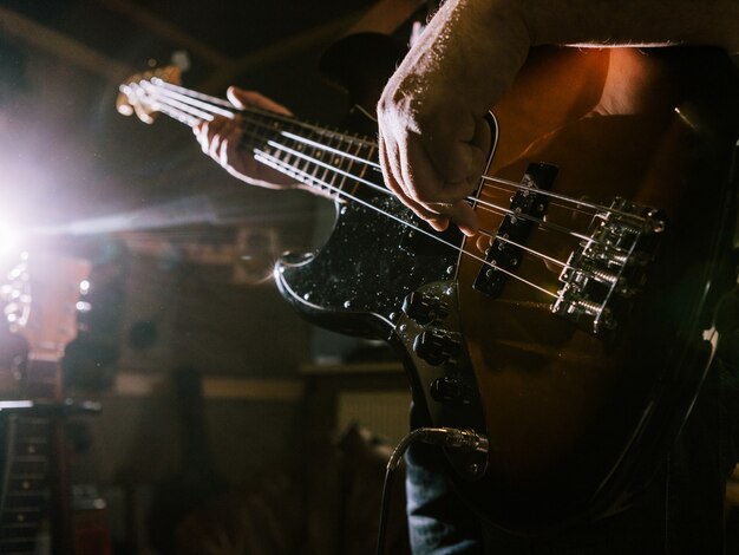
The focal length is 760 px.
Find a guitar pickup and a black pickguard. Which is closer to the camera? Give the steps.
Guitar pickup: pixel (516, 228), depth ≈ 49.8 cm
Black pickguard: pixel (367, 267), depth ≈ 61.1 cm
Comparison: 49.8 < 61.1
Answer: guitar pickup
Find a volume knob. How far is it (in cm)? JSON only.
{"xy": [424, 307], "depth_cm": 53.1}
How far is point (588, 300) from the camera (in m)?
0.44
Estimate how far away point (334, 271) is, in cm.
64.3
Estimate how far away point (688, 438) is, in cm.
46.7
